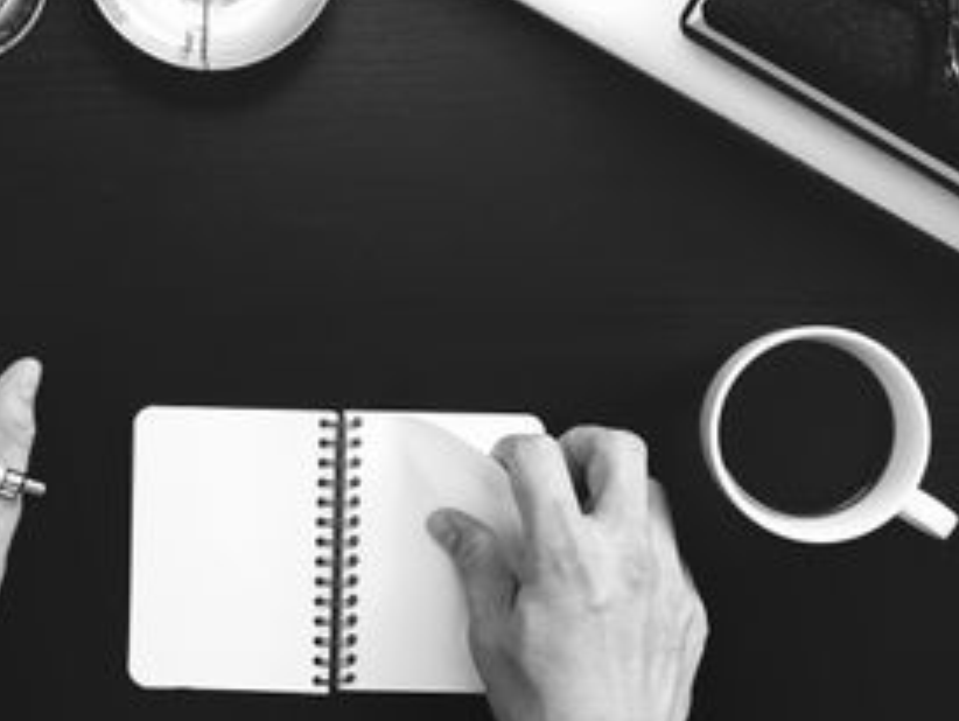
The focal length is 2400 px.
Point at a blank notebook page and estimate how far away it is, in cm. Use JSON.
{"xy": [225, 547], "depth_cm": 98.7}
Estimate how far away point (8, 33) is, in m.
0.977
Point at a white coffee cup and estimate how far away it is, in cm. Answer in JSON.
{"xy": [894, 470], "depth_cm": 94.9}
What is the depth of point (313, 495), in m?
0.986
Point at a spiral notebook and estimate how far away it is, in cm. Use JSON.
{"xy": [306, 547], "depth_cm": 98.7}
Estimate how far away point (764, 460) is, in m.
0.986
